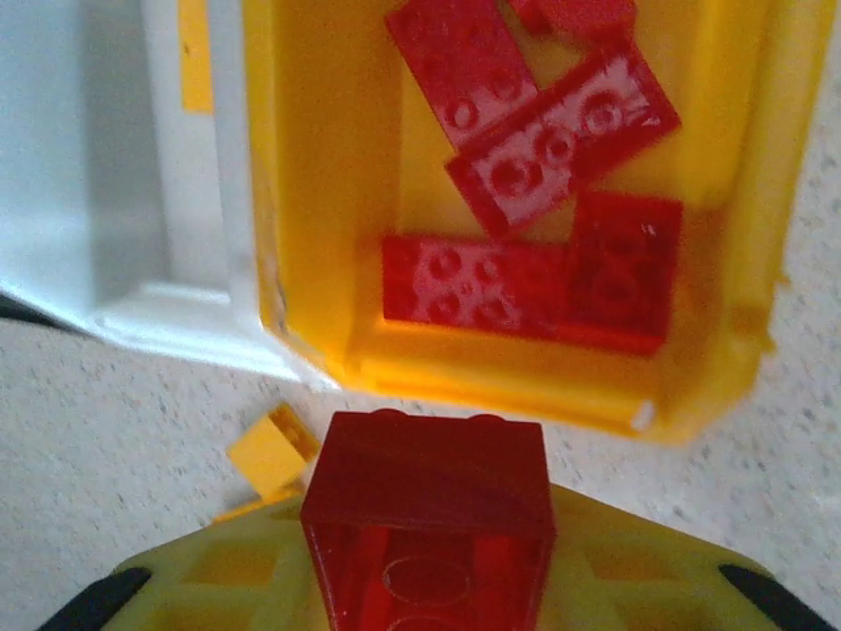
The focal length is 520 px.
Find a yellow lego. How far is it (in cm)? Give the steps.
Position in the image: (272, 454)
Edge pixels: (253, 426), (296, 477)
Apparent size = sqrt((296 - 253)^2 + (477 - 426)^2) = 67 px
True size ≈ 3.2 cm
Distance = focal length * true size / apparent size = 520 * 3.2 / 67 = 24.8 cm
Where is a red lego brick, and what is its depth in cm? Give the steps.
Position in the image: (427, 518)
Edge pixels: (301, 520), (553, 520)
Apparent size = 553 - 301 = 252 px
True size ≈ 3.3 cm
Distance = focal length * true size / apparent size = 520 * 3.3 / 252 = 6.8 cm
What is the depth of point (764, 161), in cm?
9.6
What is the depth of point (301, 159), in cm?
13.5
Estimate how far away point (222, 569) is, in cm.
7.1
